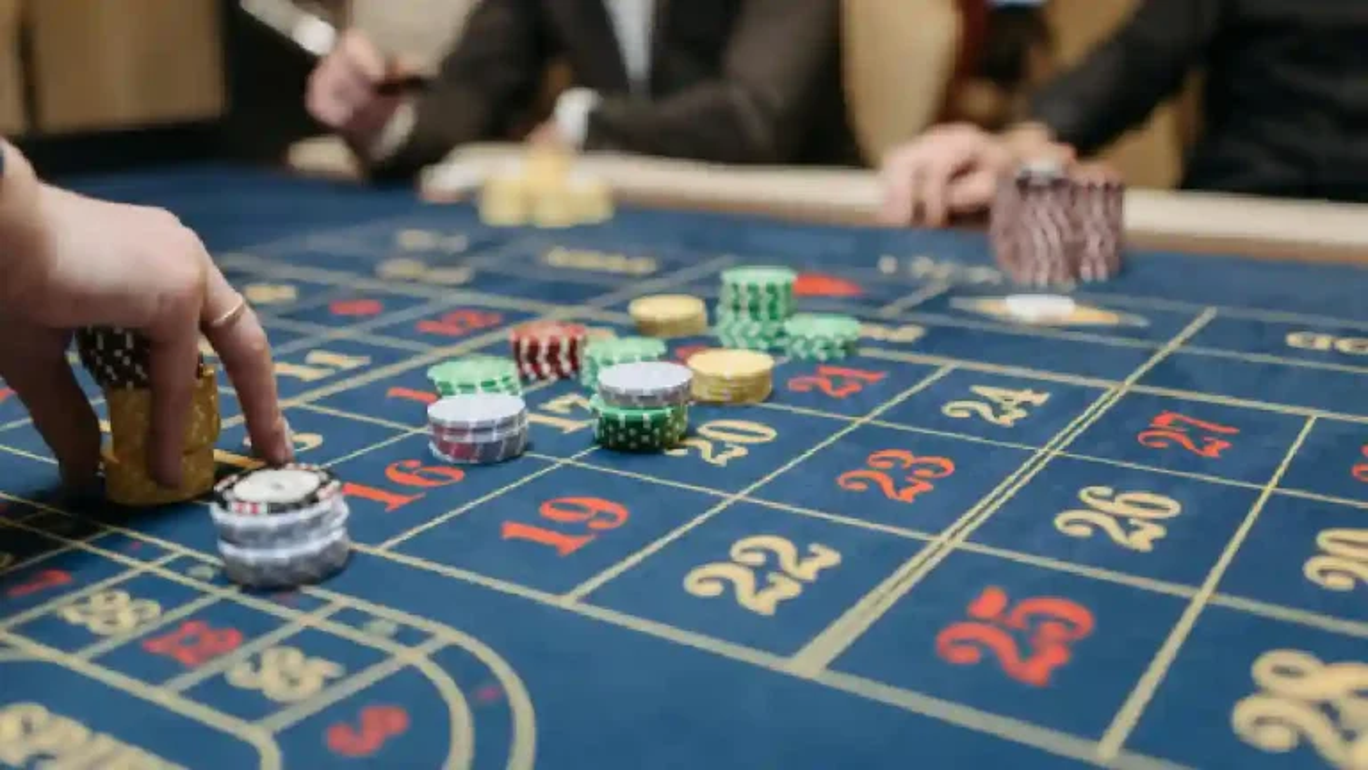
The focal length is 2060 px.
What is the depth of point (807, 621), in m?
0.608
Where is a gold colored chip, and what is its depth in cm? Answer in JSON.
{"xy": [150, 491], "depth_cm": 69.9}
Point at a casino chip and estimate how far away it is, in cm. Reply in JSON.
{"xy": [282, 526], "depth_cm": 62.4}
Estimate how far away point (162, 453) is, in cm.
68.7
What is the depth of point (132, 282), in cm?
64.1
